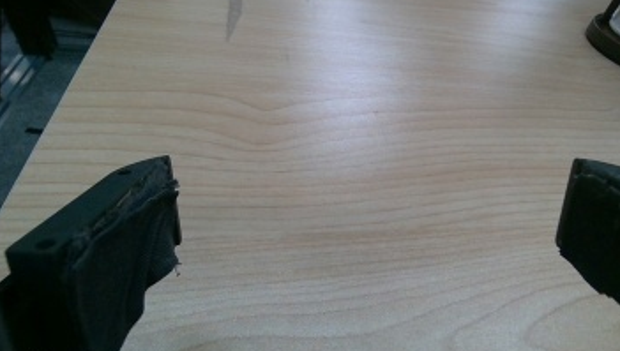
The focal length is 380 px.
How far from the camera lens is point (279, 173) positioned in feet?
0.536

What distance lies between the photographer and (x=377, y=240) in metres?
0.145

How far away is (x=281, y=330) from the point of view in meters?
0.119

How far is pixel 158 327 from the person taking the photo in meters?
0.116

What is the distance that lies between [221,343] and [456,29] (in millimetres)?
273

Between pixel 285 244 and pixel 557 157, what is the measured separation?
0.151 m

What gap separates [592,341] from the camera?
0.126m

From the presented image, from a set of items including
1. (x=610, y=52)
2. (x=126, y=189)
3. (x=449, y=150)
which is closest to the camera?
(x=126, y=189)

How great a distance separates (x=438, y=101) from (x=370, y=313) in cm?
13.6

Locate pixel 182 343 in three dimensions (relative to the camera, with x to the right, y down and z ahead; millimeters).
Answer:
(-37, 48, 114)

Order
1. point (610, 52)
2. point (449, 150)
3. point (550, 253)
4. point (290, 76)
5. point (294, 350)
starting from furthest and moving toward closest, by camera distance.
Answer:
1. point (610, 52)
2. point (290, 76)
3. point (449, 150)
4. point (550, 253)
5. point (294, 350)

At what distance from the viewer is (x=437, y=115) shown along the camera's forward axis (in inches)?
8.10

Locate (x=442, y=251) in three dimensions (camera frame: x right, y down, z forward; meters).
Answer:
(0.051, 0.029, 0.145)

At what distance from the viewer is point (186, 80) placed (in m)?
0.201

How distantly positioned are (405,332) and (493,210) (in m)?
0.072

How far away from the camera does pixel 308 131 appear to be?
0.605ft

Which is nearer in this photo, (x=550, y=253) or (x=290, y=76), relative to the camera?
(x=550, y=253)

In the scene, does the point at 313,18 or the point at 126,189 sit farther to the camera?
the point at 313,18

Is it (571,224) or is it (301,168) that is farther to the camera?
(301,168)

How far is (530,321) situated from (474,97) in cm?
13.6

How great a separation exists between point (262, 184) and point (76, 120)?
0.290ft

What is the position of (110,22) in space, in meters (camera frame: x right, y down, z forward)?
(-0.120, -0.092, 0.232)

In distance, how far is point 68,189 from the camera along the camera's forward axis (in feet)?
0.480
